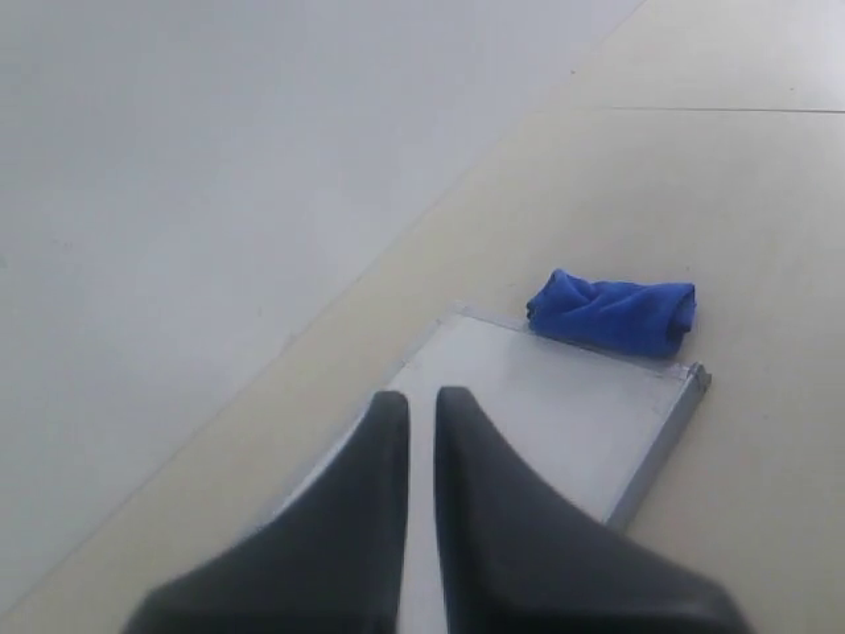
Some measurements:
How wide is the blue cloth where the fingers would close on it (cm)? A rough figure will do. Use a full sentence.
A gripper closing on the blue cloth needs an opening of about 7 cm.

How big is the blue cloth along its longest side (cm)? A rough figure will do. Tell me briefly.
Physically, the blue cloth is about 16 cm in length.

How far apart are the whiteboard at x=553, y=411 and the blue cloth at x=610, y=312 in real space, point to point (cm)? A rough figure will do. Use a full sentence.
From the whiteboard to the blue cloth it is 11 cm.

